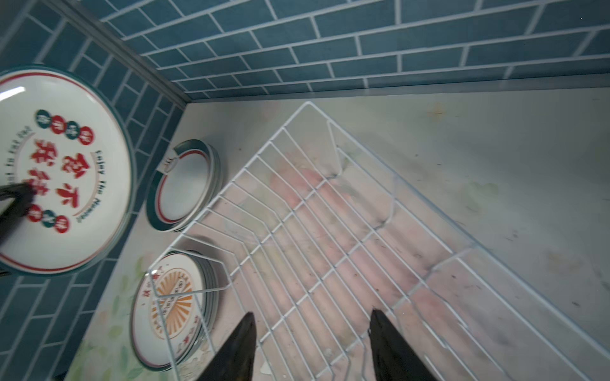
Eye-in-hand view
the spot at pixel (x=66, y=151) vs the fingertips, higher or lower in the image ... higher
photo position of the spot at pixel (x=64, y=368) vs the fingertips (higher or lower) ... lower
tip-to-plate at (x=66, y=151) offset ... 265 mm left, then 26 mm up, then 174 mm forward
